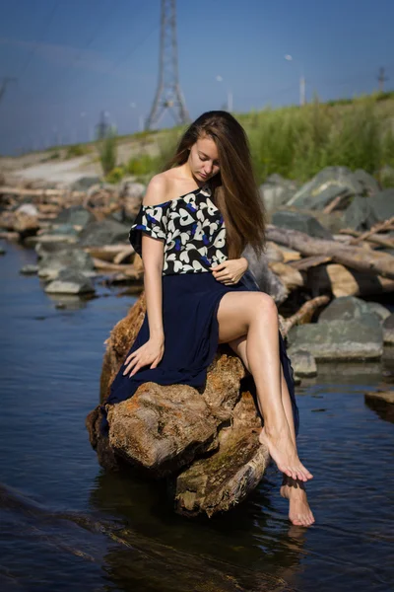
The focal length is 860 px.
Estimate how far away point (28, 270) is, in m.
14.82
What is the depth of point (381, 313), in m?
9.20
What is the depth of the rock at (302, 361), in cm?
739.8
